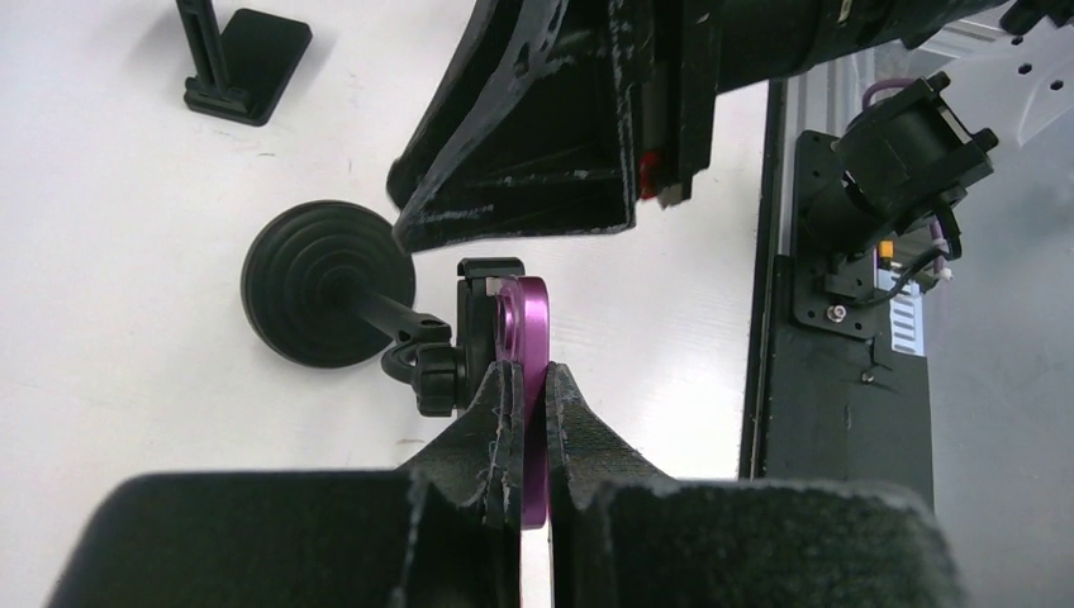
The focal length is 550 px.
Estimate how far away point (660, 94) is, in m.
0.148
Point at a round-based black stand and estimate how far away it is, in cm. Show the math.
Position in the image: (326, 256)
Opposite edges: (286, 356), (368, 210)
Size in the image = √((368 − 286)² + (356 − 210)²) = 167 px
Physical size ≈ 10.8 cm
Distance = focal length × physical size ÷ size in the image = 550 × 10.8 ÷ 167 = 35.6 cm
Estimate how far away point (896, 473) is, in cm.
40.6
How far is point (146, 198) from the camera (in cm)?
42.1
